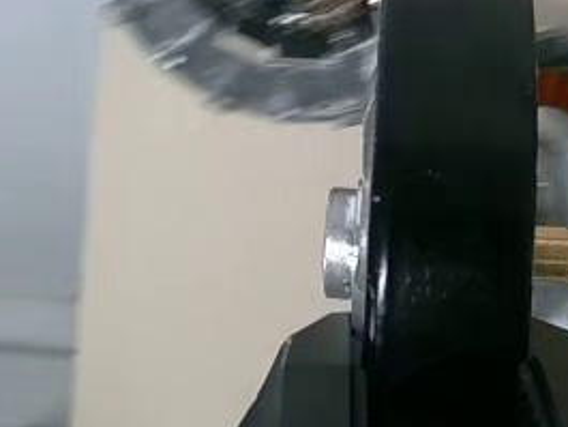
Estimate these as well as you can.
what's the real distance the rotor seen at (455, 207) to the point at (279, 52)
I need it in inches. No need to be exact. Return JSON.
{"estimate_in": 6}
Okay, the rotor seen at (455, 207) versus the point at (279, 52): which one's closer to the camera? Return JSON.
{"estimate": "rotor seen at (455, 207)"}
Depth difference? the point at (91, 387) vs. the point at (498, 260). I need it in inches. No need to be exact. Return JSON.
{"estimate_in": 21}
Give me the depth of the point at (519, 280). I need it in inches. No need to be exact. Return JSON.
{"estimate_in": 3}
